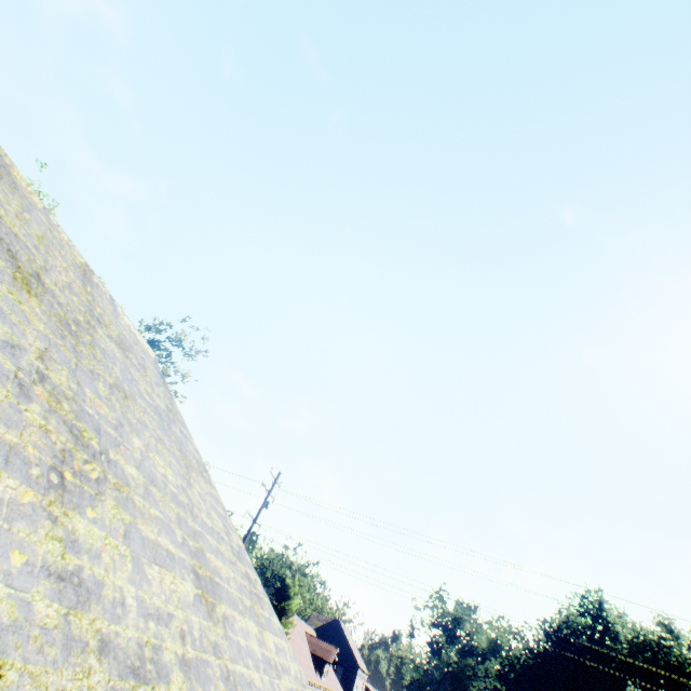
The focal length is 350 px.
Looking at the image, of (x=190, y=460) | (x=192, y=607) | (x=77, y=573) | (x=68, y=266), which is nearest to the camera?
(x=77, y=573)

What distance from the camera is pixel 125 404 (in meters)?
4.86

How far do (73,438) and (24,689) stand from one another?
6.43ft

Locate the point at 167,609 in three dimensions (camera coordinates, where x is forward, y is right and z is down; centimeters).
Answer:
(335, -172, 256)

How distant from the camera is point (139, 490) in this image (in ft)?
13.1

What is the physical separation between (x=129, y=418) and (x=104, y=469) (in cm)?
136

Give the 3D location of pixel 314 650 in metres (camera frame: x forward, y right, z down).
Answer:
(38.69, -3.45, 34.15)

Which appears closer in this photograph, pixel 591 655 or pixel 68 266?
pixel 68 266

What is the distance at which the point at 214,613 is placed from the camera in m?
4.28

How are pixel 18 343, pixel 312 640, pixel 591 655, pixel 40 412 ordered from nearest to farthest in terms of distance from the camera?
1. pixel 40 412
2. pixel 18 343
3. pixel 312 640
4. pixel 591 655

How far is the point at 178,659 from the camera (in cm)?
313

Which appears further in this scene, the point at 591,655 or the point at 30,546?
the point at 591,655

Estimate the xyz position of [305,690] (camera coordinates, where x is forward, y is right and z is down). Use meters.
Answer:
(6.28, -0.74, 6.27)

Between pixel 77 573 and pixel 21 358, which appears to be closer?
pixel 77 573

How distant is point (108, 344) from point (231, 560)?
162 inches

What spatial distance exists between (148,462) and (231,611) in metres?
2.40

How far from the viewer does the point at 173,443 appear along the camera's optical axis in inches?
238

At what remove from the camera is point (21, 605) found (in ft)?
6.45

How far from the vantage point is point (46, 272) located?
178 inches

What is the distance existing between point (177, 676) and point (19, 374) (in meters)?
2.94

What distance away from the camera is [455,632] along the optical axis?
74125mm

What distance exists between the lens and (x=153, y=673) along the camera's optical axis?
2.73 metres

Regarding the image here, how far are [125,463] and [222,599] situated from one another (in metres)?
2.42
